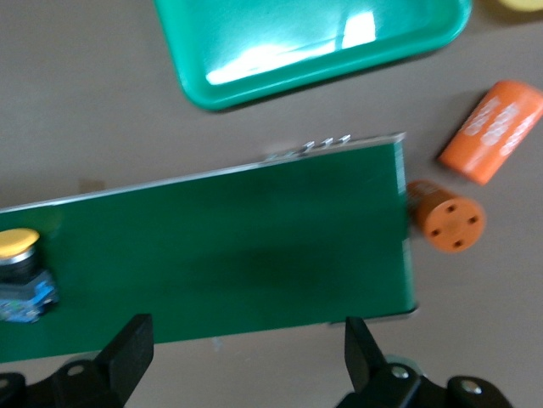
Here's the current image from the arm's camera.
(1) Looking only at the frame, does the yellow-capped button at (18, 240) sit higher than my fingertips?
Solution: Yes.
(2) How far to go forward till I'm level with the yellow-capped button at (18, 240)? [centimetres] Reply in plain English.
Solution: Only counting the approach direction, the yellow-capped button at (18, 240) is forward of the fingertip plane by 10.9 cm.
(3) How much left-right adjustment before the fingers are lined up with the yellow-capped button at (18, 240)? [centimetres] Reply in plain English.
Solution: Relative to the jaws, the side-to-side position of the yellow-capped button at (18, 240) is 19.9 cm to the left.
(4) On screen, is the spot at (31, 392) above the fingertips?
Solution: No.
